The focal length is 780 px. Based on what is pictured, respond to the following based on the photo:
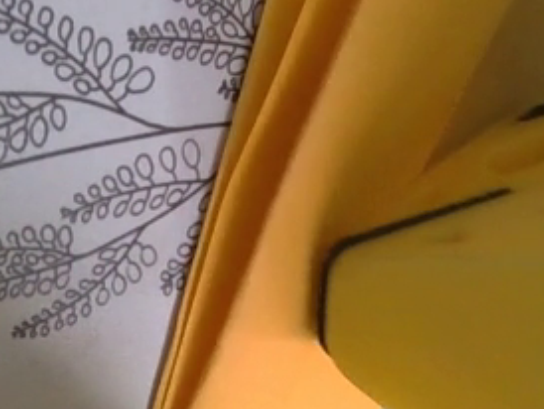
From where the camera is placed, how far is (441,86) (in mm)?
108

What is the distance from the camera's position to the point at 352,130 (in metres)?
0.097

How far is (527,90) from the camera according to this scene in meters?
0.128

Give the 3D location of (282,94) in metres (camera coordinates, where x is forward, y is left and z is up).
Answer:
(0.091, -0.001, 0.013)

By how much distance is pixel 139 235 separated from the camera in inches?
3.25

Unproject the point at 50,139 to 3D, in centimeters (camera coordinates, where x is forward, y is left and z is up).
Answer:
(7.2, 2.1, 0.6)

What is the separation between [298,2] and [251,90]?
0.45 inches

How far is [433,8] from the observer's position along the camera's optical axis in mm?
103

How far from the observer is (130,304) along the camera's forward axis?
8.3 centimetres

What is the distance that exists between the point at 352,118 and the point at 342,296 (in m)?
0.022

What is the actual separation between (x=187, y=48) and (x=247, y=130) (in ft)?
0.039

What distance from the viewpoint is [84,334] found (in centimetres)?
8.0

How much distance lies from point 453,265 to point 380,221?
21 millimetres

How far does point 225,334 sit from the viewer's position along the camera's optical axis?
9.0 cm

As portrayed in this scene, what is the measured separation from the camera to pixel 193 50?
0.271 ft

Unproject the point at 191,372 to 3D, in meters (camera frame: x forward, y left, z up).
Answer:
(0.090, 0.009, -0.020)

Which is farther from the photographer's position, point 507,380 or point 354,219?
point 354,219

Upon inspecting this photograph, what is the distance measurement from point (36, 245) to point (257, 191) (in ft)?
0.091

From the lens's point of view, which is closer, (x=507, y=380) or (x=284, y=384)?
(x=507, y=380)
